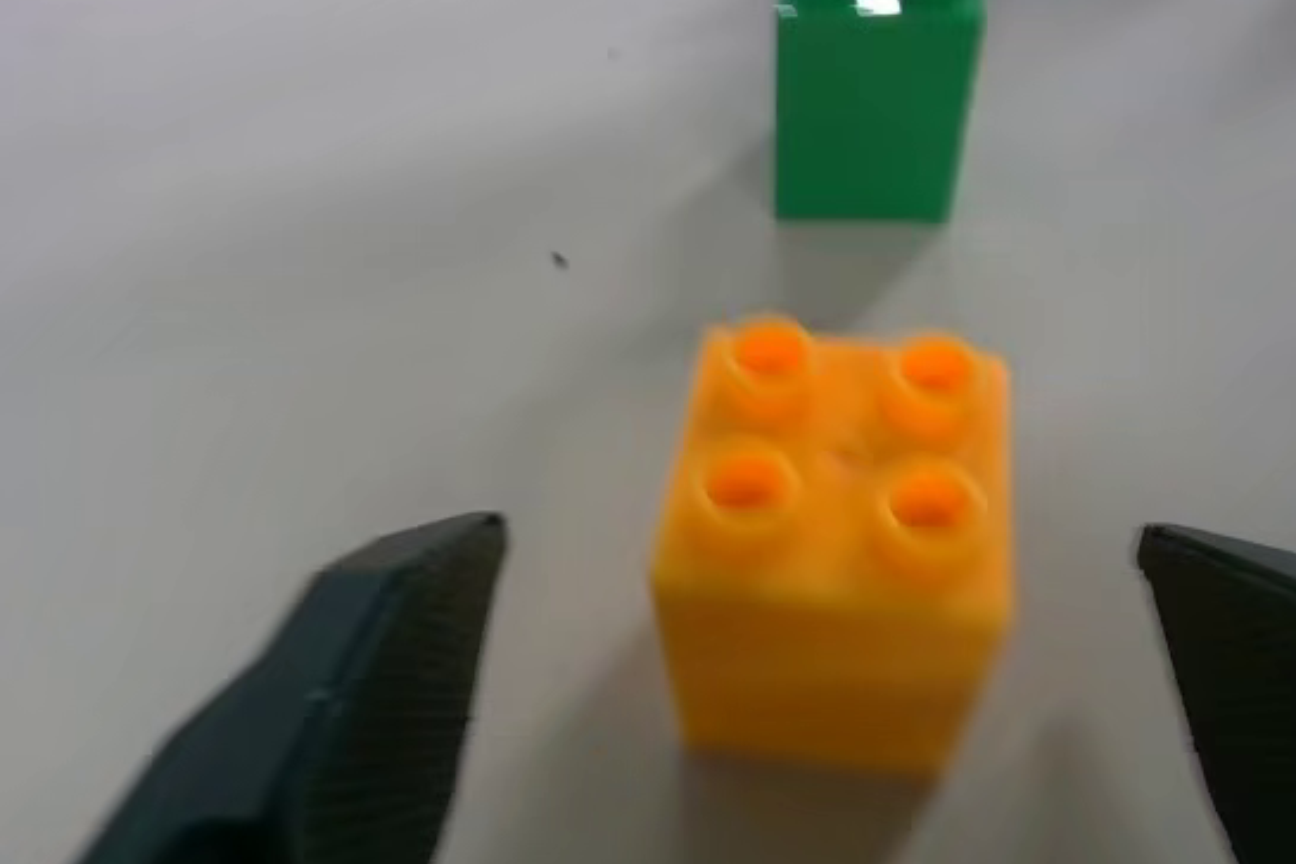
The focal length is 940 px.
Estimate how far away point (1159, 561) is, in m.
0.101
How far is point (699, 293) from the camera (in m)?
0.167
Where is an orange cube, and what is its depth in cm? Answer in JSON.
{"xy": [831, 577], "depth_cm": 8.5}
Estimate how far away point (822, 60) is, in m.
0.149
